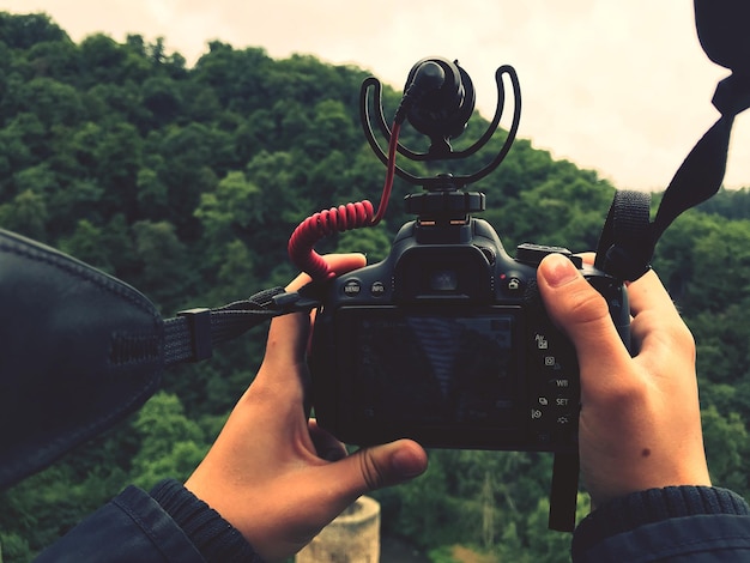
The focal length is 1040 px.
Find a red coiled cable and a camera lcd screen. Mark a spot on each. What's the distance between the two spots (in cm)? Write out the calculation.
Red coiled cable: pixel (338, 222), depth ~ 42.9 cm
Camera lcd screen: pixel (435, 367), depth ~ 42.8 cm
Gap in the image plane ~ 7.2 cm
Depth gap = 42.9 - 42.8 = 0.1 cm
Total distance = sqrt(gap in the image plane**2 + depth gap**2) = sqrt(7.2**2 + 0.1**2) = 7.2 cm
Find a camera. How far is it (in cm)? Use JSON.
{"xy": [449, 314], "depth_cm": 42.7}
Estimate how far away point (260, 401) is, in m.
0.44
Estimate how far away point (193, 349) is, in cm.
37.0
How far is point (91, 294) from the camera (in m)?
0.29
